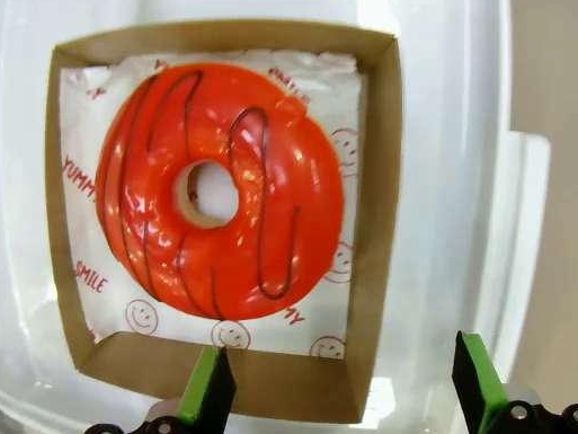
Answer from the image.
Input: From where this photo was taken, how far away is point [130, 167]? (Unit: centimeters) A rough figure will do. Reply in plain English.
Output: Close to 13cm.
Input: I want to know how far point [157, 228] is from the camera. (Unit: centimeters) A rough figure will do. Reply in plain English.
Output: 13cm or so.
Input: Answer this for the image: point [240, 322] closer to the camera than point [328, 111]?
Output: nope
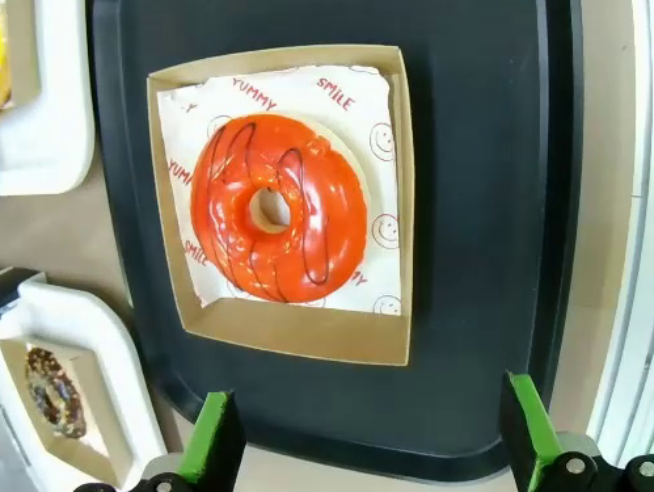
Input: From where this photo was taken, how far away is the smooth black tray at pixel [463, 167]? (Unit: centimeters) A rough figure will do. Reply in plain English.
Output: Close to 21cm.
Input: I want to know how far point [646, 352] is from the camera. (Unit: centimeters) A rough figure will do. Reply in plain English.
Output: 32cm or so.
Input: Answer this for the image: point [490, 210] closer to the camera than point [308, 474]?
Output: yep
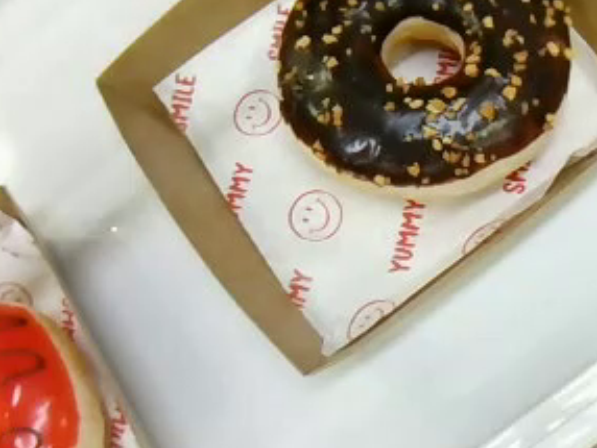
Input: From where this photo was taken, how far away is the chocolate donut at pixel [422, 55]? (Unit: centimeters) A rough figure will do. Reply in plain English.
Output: Close to 24cm.
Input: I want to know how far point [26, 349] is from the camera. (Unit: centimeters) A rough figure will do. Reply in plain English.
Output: 24cm or so.
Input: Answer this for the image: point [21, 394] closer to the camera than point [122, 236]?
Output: yep
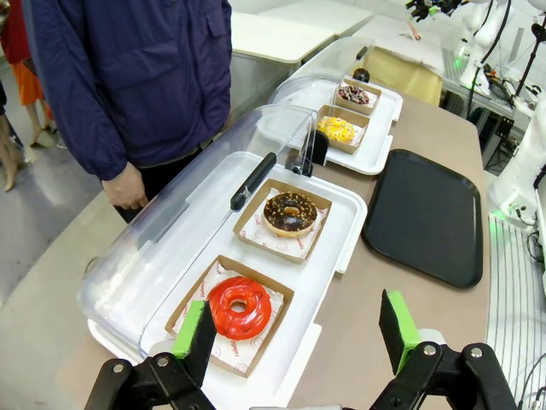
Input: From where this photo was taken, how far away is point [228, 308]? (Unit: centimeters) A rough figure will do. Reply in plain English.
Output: Close to 40cm.
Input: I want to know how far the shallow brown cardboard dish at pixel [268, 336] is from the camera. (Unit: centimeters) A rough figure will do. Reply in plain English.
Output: 40cm or so.
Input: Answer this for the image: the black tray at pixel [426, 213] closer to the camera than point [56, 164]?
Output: yep
